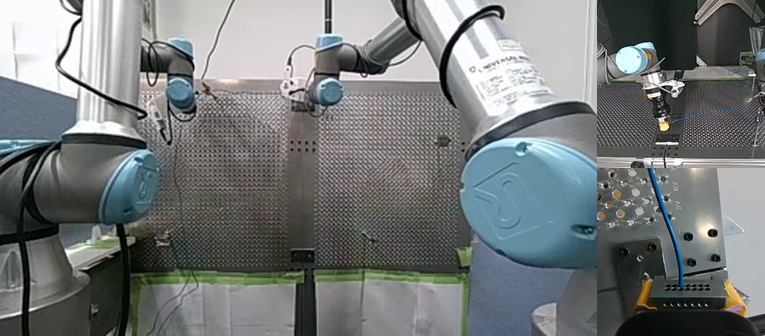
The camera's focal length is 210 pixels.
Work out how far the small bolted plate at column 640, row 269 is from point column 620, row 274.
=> approximately 2.1 centimetres
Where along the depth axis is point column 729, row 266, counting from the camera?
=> approximately 29.4 centimetres
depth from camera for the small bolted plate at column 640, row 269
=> approximately 23.2 centimetres
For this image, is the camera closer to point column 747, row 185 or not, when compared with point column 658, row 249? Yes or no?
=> no
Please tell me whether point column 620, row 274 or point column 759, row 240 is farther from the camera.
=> point column 759, row 240
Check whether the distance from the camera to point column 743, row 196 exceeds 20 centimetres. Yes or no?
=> yes
